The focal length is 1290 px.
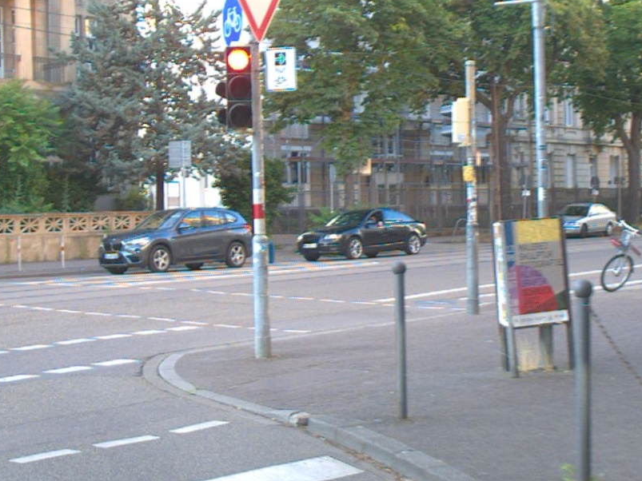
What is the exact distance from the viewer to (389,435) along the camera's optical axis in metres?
8.30

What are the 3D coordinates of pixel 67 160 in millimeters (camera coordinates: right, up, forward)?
(-8372, 2525, 42646)

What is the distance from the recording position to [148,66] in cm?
4276

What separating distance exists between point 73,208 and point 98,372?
102ft

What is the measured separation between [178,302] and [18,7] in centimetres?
2473

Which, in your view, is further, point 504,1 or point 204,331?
point 504,1

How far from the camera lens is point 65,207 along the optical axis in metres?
41.1

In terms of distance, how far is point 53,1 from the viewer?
154 feet

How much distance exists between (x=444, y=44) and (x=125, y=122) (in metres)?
14.6

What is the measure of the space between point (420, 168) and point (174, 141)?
25681mm

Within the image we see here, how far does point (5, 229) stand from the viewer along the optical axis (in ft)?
124

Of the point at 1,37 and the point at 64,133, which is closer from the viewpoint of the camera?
the point at 64,133

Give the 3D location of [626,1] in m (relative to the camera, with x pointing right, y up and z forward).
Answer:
(14.28, 10.68, 60.00)

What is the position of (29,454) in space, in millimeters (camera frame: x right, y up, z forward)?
(-1864, -1307, 8337)

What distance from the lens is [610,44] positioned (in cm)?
5657

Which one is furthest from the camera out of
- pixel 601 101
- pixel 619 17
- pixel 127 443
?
pixel 601 101

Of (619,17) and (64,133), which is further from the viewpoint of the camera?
(619,17)

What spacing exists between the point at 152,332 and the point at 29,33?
2916 cm

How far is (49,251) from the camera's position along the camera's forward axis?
38996 millimetres

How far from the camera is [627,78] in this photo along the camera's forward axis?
2296 inches

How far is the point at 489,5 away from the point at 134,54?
1532 centimetres

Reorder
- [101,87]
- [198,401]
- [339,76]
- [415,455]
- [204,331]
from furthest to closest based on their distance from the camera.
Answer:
1. [339,76]
2. [101,87]
3. [204,331]
4. [198,401]
5. [415,455]

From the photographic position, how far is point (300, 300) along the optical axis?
22.0 metres
